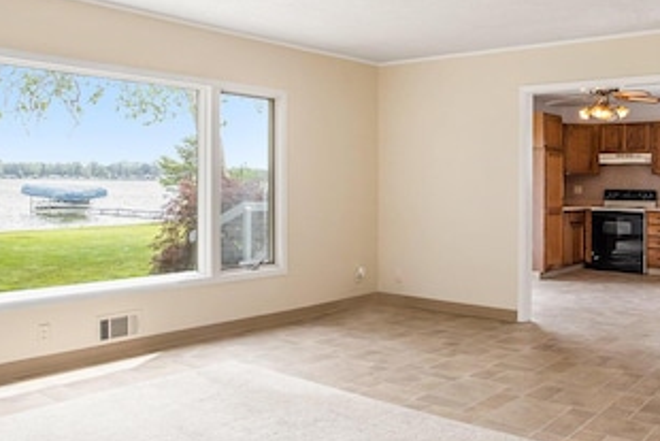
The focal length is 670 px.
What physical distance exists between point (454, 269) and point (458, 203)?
0.71 m

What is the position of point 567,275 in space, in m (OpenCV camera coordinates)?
(3.59, 0.82, 9.87)

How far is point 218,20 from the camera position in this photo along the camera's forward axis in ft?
18.6

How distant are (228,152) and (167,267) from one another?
1.20 m

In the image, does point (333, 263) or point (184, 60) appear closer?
point (184, 60)

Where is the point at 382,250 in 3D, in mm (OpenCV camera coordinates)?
(622, 334, 7711)

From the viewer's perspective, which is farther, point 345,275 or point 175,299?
point 345,275

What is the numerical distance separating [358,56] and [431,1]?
7.74 feet

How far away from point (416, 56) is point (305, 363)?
3.62 m

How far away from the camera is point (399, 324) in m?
6.61

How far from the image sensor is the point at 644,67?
5742mm

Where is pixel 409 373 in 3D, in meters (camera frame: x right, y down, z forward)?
(0.60, 1.12, 4.92)

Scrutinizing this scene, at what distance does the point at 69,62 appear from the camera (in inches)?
198

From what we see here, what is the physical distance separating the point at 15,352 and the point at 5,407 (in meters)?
0.69

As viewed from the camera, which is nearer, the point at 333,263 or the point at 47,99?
the point at 47,99

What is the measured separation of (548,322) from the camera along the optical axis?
665cm

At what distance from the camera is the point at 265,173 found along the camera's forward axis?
669 centimetres

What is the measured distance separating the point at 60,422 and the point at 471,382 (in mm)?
2632

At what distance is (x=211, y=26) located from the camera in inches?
233

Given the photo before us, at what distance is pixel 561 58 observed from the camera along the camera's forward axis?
625cm

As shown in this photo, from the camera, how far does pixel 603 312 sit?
7163 millimetres
